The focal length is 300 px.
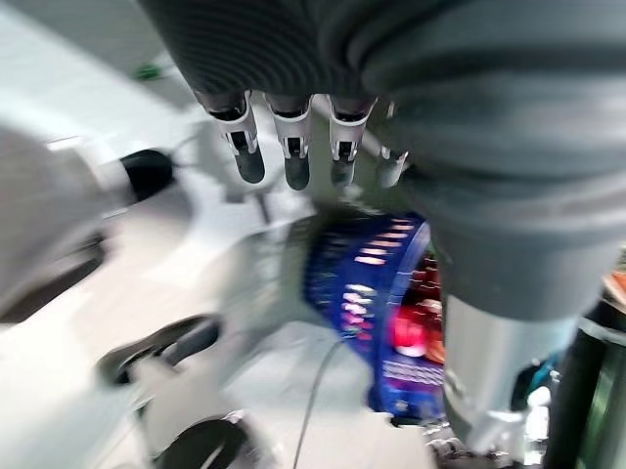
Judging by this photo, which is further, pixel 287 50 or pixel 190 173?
pixel 190 173

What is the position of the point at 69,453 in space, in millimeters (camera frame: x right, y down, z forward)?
(-448, 358, 546)

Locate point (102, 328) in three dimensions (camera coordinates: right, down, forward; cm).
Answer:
(-38.2, 13.1, 54.0)

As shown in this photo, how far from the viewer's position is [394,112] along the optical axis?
57mm

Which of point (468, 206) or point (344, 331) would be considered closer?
point (468, 206)

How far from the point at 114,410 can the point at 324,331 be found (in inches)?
17.76

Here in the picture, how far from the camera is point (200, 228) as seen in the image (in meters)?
0.583

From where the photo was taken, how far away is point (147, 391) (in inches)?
13.86

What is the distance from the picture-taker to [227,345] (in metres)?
0.649

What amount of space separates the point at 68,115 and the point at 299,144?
1.642 ft

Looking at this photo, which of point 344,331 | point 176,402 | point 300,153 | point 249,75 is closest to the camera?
point 249,75

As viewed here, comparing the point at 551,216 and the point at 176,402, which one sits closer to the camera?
the point at 551,216

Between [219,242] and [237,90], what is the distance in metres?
0.556

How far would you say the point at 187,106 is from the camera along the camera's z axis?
0.534m

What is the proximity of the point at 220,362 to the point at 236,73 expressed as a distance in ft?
2.188

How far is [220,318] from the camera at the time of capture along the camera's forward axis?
2.074 ft

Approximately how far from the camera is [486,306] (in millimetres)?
62

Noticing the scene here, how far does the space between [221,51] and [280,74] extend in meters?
0.013

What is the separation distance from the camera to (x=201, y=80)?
0.073 metres

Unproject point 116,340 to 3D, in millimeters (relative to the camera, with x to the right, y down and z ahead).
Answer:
(-365, 155, 555)

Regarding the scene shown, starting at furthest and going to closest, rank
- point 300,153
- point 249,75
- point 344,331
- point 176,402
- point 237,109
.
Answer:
point 344,331, point 176,402, point 300,153, point 237,109, point 249,75

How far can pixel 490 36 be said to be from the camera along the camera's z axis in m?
0.036

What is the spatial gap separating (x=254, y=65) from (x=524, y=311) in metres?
0.074
